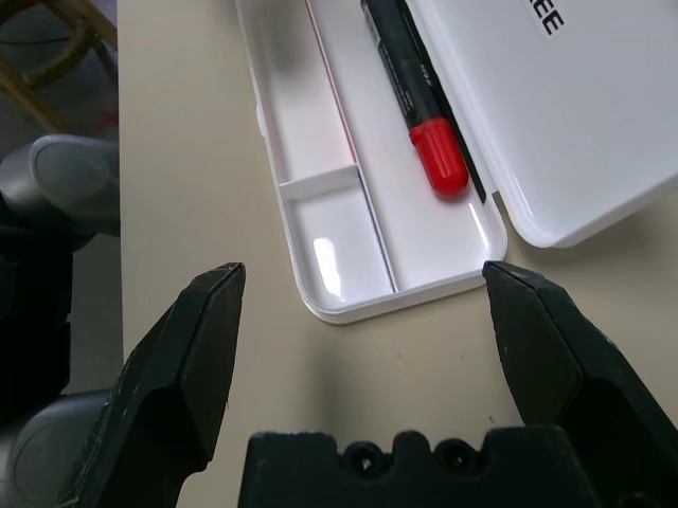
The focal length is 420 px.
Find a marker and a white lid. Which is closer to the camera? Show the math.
Marker: pixel (431, 134), depth ~ 18.0 cm
White lid: pixel (566, 111), depth ~ 14.2 cm
Comparison: 14.2 < 18.0
Answer: white lid
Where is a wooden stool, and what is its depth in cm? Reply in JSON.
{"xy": [90, 26], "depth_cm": 96.1}
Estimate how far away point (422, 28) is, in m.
0.20
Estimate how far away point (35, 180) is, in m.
0.34
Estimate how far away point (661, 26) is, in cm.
11.3
